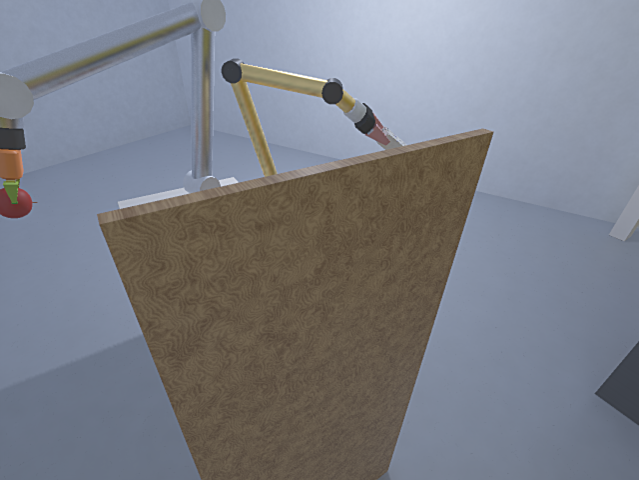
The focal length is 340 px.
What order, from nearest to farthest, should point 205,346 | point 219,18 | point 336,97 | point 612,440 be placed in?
point 205,346
point 336,97
point 219,18
point 612,440

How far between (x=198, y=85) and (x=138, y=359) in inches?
48.45

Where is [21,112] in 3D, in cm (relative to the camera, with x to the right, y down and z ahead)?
(-66.6, -28.4, 75.3)

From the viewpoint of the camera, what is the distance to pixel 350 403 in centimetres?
73.5

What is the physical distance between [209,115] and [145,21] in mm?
298

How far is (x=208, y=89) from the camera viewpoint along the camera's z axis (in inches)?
43.04

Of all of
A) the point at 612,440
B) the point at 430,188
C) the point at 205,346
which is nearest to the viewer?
the point at 205,346

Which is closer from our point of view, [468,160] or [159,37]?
[468,160]

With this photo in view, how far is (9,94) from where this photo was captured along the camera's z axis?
2.387ft

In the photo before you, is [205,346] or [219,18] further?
[219,18]

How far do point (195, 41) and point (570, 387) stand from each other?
6.573 feet

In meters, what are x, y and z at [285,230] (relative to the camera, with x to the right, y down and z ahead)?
(-0.040, -0.011, 0.391)

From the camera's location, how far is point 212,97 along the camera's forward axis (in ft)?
3.668

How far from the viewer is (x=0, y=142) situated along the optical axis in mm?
755

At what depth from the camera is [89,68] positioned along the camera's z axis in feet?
2.733

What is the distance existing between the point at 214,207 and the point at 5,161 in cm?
75.0

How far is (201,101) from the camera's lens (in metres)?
1.098

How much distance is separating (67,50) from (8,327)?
157.7 cm

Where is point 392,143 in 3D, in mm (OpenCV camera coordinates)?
(233, -306, 1073)

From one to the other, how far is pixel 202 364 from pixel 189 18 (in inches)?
38.90

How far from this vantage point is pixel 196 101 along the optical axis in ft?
3.605

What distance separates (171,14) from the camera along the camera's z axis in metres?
0.941
